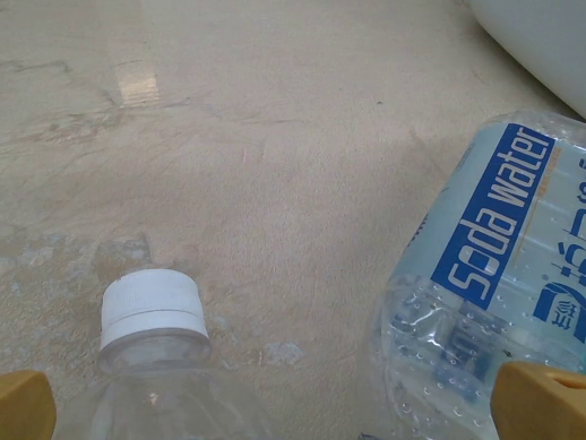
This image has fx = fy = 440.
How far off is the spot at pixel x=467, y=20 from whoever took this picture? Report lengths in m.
0.323 m
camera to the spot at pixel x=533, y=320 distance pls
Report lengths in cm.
11.6 cm
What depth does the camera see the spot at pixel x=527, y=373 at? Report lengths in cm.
8.4 cm
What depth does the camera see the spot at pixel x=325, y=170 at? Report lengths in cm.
22.3 cm
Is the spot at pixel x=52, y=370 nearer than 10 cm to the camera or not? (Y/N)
N
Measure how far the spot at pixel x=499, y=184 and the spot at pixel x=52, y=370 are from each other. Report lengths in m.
0.166 m
